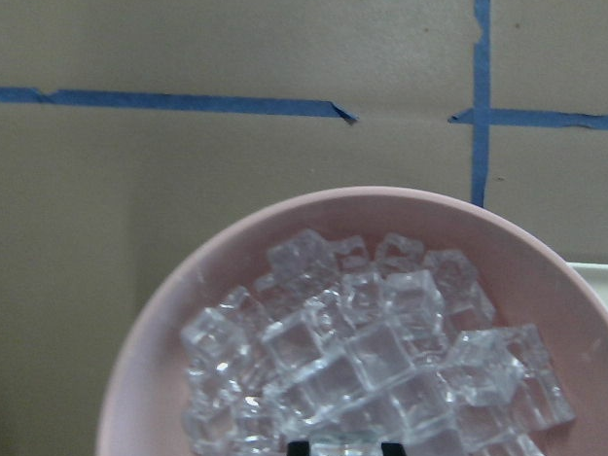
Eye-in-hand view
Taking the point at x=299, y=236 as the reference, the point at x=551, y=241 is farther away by 0.053m.
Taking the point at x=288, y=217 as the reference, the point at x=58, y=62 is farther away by 0.086m.
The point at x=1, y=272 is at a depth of 0.284m.
